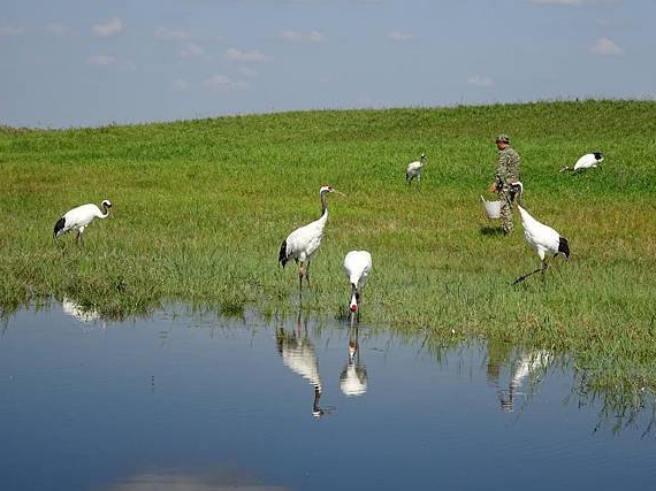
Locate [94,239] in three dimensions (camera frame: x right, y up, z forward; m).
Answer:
(-4.36, 0.11, 21.96)

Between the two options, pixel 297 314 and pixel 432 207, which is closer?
pixel 297 314

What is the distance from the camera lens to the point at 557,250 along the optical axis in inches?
699

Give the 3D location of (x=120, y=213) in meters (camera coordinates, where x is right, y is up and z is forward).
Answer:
(-4.67, 0.72, 26.35)

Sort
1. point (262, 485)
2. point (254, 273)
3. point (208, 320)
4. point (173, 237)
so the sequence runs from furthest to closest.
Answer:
1. point (173, 237)
2. point (254, 273)
3. point (208, 320)
4. point (262, 485)

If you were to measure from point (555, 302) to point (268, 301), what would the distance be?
12.8ft

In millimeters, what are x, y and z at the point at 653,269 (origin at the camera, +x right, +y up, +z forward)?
(5365, -399, 19317)

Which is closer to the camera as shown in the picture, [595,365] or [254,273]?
[595,365]

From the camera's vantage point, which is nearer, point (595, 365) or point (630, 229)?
point (595, 365)

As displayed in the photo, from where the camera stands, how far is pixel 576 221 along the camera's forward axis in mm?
26084

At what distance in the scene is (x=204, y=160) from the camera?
40.7 metres

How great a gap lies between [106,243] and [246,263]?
149 inches

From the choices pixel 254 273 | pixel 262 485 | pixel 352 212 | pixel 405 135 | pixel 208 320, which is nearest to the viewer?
pixel 262 485

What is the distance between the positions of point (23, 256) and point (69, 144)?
2940cm

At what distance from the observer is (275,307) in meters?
15.8

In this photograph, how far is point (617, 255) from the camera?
2099 centimetres

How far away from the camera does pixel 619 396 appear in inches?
429

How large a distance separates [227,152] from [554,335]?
3024cm

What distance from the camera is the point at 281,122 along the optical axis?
5428 cm

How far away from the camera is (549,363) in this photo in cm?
1238

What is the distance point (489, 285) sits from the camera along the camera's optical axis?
1697cm

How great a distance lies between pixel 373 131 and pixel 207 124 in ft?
27.6

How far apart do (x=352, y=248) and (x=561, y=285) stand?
5595 millimetres
